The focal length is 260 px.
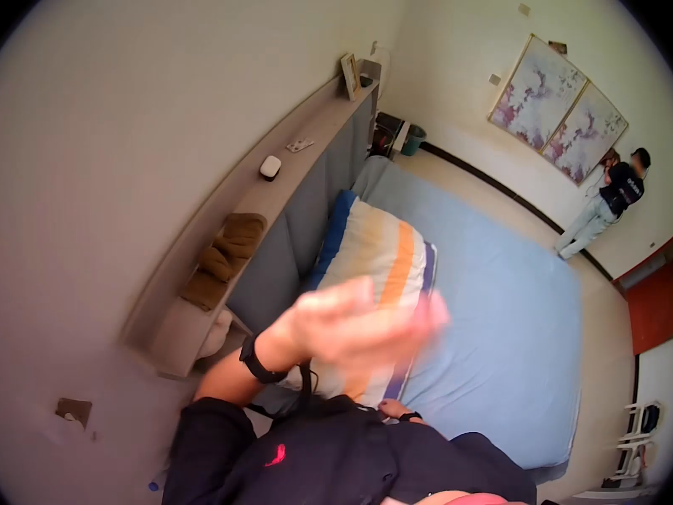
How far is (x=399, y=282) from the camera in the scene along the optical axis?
94.7 cm

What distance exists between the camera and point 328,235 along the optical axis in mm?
1016

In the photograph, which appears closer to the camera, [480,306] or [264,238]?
[264,238]

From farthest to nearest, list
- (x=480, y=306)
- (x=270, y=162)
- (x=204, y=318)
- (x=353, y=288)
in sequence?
(x=480, y=306)
(x=270, y=162)
(x=204, y=318)
(x=353, y=288)

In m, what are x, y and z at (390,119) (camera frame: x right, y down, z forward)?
(0.399, -0.974, 1.688)

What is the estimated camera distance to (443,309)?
103.7 cm

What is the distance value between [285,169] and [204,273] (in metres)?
0.37

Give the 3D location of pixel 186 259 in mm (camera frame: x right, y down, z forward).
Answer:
(-309, 10, 472)

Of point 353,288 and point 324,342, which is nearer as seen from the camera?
point 353,288

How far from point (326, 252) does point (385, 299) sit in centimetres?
29.2

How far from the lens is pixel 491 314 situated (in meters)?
1.14

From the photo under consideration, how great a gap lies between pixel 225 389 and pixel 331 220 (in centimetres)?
81.0

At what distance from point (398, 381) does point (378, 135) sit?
4.796 feet

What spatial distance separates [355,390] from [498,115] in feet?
7.39

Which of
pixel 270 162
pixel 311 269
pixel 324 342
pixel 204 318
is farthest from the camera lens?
pixel 311 269

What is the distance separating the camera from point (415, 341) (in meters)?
0.91

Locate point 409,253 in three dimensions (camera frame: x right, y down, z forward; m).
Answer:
(0.293, 0.001, 1.017)

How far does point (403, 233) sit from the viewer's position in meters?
1.06

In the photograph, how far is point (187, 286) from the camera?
0.49 metres

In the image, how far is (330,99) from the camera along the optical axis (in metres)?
0.92

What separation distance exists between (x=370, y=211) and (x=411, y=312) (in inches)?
17.03

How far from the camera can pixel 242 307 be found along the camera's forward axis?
0.59 m
